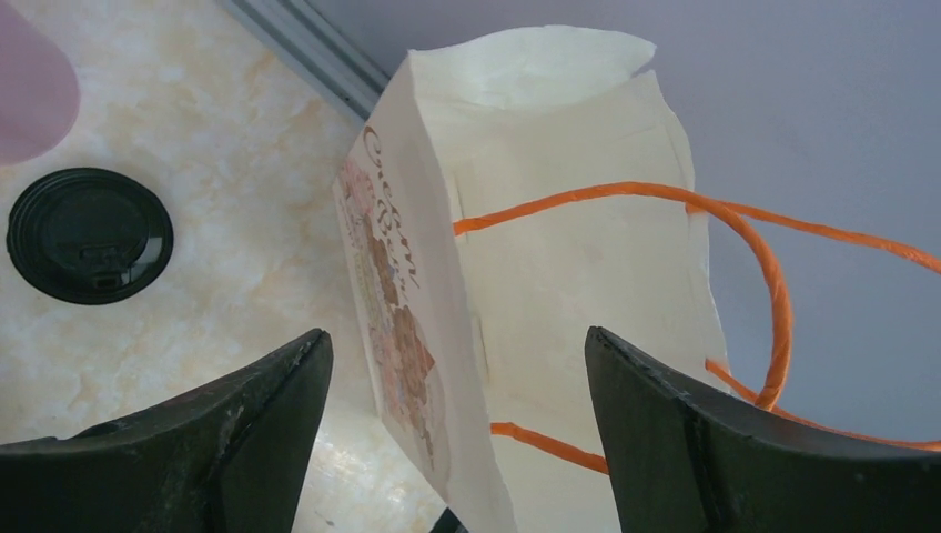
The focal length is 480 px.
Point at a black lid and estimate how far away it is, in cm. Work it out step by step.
Pixel: (89, 235)
Edges: (79, 304), (100, 170)
Size in the image = √((100 - 79)² + (304 - 170)²) = 136 px
True size ≈ 9.4 cm
Depth = focal length · true size / size in the image = 480 · 9.4 / 136 = 33.2 cm
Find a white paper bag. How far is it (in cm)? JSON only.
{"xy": [455, 347], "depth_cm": 20.2}
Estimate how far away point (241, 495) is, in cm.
8.9
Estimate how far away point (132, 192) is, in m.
0.337
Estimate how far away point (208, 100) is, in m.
0.377
